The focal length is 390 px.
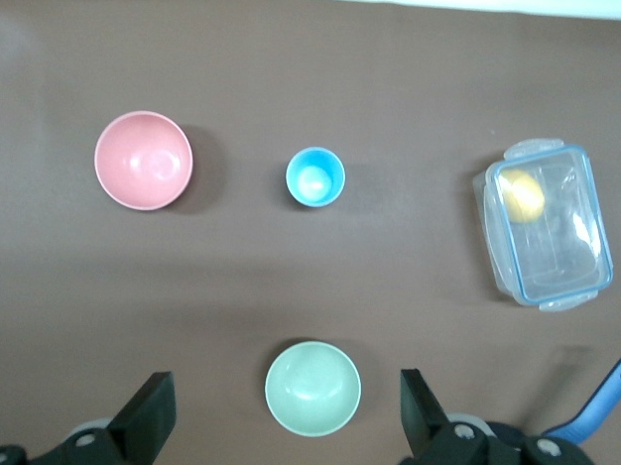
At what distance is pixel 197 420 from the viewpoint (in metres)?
0.590

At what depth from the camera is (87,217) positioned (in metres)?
0.582

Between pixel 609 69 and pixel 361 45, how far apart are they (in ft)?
1.262

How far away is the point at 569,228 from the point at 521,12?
33.9 cm

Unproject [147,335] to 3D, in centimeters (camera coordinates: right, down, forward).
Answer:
(-25.0, 15.8, 58.6)

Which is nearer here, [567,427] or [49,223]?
[567,427]

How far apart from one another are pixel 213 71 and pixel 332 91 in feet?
0.596

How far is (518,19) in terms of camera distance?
0.582 metres

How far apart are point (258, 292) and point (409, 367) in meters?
0.260

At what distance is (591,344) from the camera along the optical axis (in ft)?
1.932

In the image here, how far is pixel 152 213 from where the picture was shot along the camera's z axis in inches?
22.88

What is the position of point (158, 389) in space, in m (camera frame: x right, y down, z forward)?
(-0.053, 0.055, 0.134)

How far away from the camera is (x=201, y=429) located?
591mm

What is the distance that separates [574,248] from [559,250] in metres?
0.020

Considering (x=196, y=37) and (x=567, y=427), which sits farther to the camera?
(x=196, y=37)

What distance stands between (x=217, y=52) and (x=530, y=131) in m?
0.491

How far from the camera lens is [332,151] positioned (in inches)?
22.89

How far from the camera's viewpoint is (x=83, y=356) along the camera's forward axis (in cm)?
58.6

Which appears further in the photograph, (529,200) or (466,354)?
(466,354)

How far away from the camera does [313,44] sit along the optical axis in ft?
1.898

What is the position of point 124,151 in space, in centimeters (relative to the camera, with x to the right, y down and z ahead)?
(-26.5, -11.6, 54.7)
